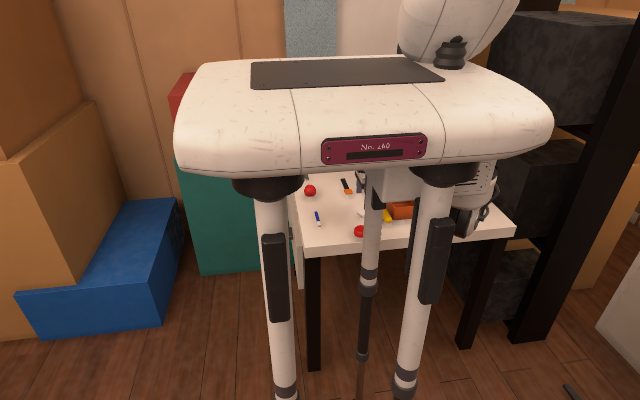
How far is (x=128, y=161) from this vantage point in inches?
89.42

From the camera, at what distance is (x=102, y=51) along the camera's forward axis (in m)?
1.938

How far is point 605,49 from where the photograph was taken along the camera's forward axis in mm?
1155

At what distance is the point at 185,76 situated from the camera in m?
1.978

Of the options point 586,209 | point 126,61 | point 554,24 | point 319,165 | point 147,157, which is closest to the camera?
point 319,165

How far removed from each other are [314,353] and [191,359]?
0.603m

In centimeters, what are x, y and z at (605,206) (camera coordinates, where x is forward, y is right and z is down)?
(140.0, 109.1, 2.5)

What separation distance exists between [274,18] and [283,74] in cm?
161.8

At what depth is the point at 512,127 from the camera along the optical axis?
1.523 ft

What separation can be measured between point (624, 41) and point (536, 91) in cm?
26.6

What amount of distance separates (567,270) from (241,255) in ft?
5.384

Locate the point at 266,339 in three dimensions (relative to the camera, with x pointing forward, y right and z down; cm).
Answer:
(183.0, -26.7, 69.7)

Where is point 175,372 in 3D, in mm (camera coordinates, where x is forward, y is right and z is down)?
(1680, -663, 791)

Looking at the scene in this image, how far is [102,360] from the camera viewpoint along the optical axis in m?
1.732

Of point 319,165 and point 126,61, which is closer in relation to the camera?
point 319,165

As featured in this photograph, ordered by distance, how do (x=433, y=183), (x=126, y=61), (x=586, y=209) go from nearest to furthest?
(x=433, y=183) → (x=586, y=209) → (x=126, y=61)

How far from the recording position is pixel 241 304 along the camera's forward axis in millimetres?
2023

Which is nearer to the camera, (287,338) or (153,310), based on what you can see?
(287,338)

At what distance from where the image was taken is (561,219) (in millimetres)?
1426

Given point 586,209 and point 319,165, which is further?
point 586,209

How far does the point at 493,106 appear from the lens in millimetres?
482

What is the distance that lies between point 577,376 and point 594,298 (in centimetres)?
59.8

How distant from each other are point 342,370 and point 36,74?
1.908 m
